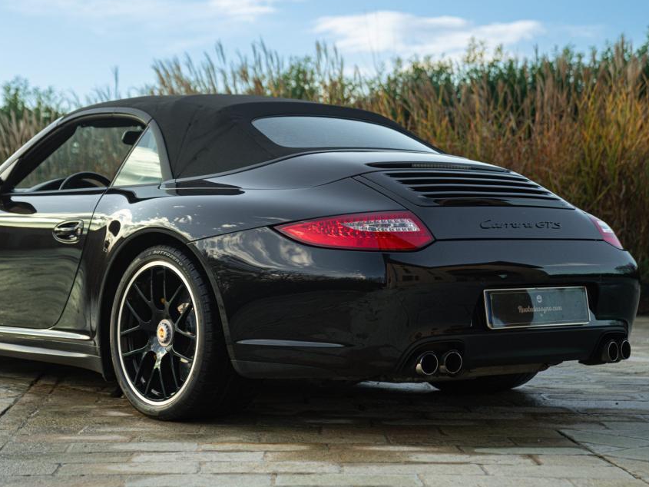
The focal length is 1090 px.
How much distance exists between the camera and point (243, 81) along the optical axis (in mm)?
11954

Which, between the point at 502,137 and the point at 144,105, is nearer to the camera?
the point at 144,105

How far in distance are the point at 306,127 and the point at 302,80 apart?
760cm

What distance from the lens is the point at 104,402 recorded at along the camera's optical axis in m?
4.92

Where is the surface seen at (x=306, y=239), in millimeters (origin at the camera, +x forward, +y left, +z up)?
(3911, 66, 15)

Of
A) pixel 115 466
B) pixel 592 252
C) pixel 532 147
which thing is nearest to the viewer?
pixel 115 466

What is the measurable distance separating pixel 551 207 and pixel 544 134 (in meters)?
6.03

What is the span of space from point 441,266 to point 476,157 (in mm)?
6691

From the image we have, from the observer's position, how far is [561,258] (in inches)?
165

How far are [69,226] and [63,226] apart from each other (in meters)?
0.05

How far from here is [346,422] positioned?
4467mm

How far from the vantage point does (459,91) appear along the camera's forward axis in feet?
37.5

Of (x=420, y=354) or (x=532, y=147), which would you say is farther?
(x=532, y=147)

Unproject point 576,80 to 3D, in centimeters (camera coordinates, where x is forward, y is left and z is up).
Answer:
(1114, -254, 165)

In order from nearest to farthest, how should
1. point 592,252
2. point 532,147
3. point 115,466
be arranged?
point 115,466 → point 592,252 → point 532,147

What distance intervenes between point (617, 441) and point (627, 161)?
6333 mm

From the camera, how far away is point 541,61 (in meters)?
11.4

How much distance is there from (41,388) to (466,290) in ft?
8.05

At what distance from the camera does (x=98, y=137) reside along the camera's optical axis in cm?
1070

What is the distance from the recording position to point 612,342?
4365mm

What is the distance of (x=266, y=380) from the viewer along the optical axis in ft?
17.6

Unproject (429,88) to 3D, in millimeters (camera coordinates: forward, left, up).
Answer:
(11068, -1061, 1563)
